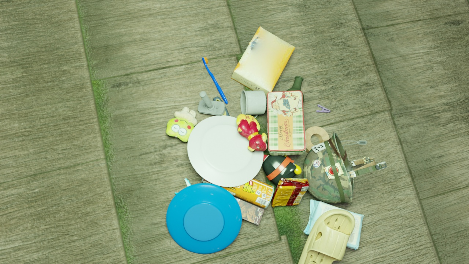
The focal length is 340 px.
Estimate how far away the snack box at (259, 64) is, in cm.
114.3
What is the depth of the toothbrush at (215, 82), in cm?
113.8
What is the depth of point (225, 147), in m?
1.030
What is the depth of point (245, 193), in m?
1.006
